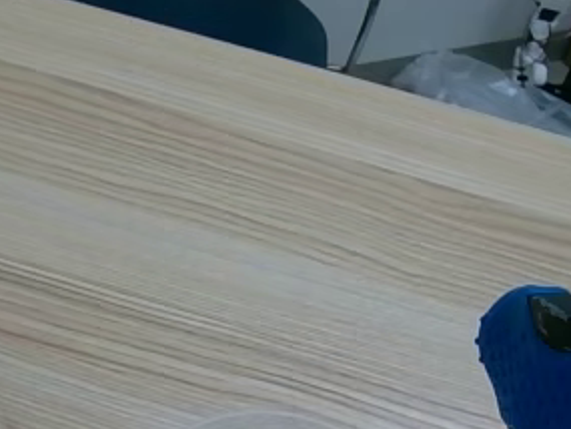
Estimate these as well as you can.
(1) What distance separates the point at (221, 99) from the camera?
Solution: 16.6 inches.
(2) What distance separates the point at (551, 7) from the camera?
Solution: 63.1 inches.
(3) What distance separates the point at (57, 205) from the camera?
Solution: 13.7 inches.
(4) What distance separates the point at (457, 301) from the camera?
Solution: 13.7 inches.
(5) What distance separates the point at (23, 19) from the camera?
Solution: 17.4 inches.
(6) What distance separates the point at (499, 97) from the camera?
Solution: 61.0 inches.
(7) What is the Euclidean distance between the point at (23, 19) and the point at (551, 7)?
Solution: 53.9 inches.
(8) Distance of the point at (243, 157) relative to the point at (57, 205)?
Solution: 3.7 inches.
